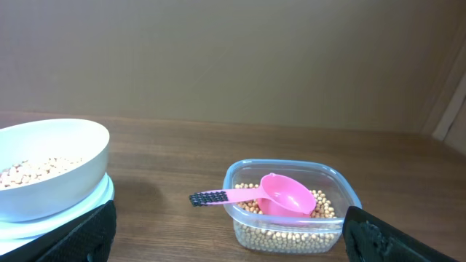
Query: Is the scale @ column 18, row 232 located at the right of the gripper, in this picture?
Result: Nope.
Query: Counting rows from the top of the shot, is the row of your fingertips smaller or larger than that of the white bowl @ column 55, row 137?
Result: The row number is larger for the fingertips.
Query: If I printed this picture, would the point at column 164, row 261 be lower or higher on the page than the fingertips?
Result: The point at column 164, row 261 is lower in the picture.
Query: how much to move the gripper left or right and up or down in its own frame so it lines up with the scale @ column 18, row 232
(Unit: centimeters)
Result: It's 22.9 centimeters left and 13.3 centimeters down.
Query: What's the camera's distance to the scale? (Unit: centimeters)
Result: 25.2 centimeters.
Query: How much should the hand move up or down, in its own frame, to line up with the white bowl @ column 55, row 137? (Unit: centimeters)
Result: Go 8.7 centimeters down.
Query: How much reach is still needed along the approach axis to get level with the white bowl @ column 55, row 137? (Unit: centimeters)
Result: Around 24.7 centimeters forward.
